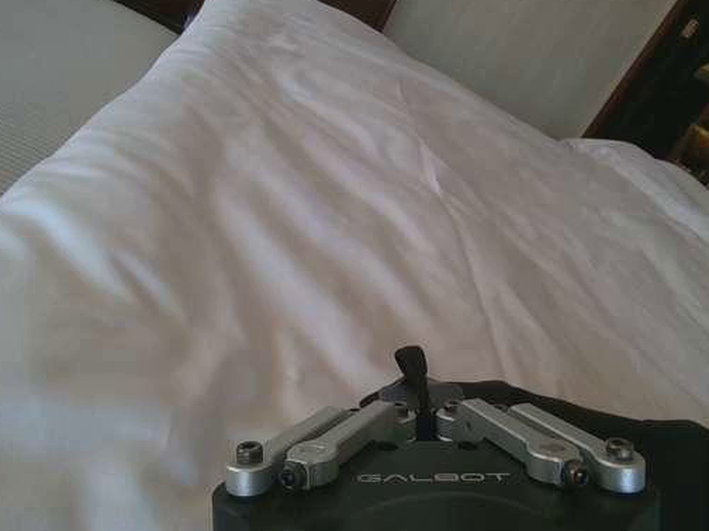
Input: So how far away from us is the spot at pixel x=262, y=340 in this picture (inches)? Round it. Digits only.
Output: 11
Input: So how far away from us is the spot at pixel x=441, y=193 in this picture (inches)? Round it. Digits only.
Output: 22
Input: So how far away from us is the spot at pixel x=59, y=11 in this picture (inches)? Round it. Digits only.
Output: 40
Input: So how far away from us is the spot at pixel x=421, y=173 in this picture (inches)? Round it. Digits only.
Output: 24
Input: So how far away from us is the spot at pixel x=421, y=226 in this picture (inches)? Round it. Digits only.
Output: 18
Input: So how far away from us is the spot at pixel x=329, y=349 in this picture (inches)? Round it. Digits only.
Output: 12
